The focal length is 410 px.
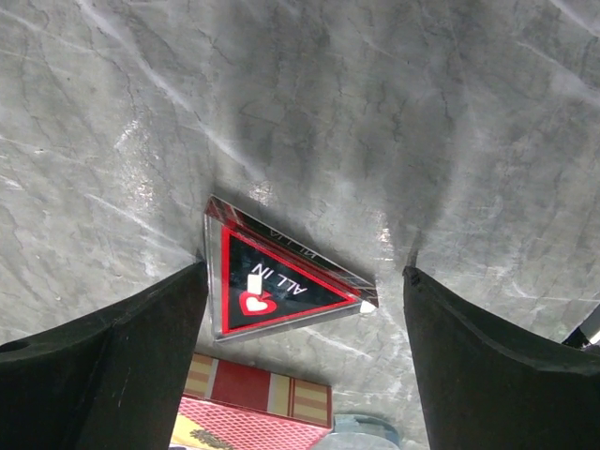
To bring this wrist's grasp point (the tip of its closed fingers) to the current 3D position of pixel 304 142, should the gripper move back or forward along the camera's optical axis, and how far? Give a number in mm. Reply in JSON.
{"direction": "back", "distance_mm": 32}

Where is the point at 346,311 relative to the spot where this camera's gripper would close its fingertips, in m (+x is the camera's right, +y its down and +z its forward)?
(0.017, 0.015, 0.003)

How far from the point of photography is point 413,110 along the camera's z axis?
0.109m

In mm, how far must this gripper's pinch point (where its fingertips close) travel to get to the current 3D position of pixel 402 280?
38

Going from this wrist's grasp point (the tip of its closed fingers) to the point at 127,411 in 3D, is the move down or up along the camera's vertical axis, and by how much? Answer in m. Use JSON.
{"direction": "down", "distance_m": 0.024}

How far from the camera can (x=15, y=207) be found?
139mm

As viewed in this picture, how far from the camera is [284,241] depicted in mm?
139

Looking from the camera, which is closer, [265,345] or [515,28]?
[515,28]

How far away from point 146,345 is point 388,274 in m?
0.086

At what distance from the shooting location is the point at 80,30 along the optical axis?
0.333 ft

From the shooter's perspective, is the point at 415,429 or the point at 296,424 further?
the point at 415,429

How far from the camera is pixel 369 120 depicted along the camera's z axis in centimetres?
11.2

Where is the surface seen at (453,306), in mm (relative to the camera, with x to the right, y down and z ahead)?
(38, 20, 100)

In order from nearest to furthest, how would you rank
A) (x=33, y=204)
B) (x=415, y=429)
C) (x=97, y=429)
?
1. (x=97, y=429)
2. (x=33, y=204)
3. (x=415, y=429)

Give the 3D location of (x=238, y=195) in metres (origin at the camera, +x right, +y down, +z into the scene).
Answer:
(-0.019, -0.009, 0.130)

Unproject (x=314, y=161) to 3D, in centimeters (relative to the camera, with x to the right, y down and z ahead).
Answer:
(0.4, -1.9, 12.1)

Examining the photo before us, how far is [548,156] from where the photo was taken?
116 mm

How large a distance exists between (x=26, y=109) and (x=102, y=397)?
3.27 inches

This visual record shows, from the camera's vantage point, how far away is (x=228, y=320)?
0.519ft

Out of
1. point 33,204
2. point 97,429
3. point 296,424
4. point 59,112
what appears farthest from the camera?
point 296,424

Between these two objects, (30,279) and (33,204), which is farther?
(30,279)

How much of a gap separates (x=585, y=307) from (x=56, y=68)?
0.198 m

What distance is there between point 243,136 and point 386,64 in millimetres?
44

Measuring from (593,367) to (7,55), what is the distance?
0.142 meters

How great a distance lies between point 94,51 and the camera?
105 millimetres

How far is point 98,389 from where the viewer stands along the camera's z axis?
0.081 m

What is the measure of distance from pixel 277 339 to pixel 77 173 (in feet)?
0.334
